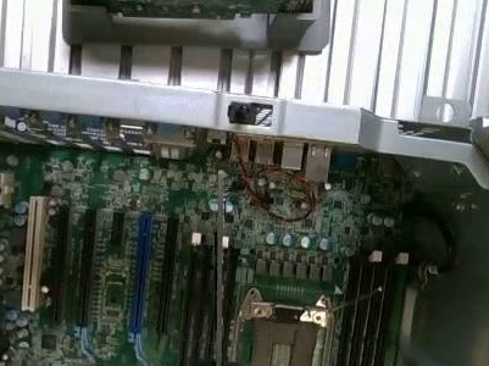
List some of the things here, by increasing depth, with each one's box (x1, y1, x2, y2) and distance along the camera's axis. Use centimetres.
1. blue plastic part: [1, 107, 26, 121], 24.4 cm
2. blue plastic part: [74, 326, 95, 364], 35.8 cm
3. blue plastic part: [129, 212, 152, 356], 35.9 cm
4. blue plastic part: [330, 151, 361, 170], 36.2 cm

